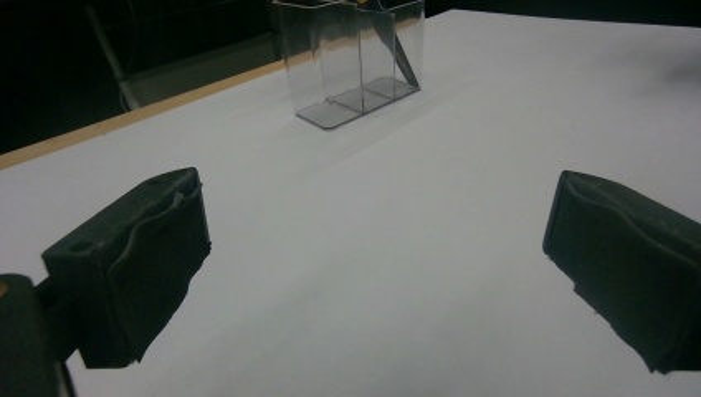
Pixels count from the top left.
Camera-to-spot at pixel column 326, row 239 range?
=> 8.4 in
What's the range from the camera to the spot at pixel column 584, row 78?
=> 14.9 in
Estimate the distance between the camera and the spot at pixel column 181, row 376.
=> 6.0 in
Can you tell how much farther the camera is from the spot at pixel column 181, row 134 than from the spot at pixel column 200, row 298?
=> 6.4 in
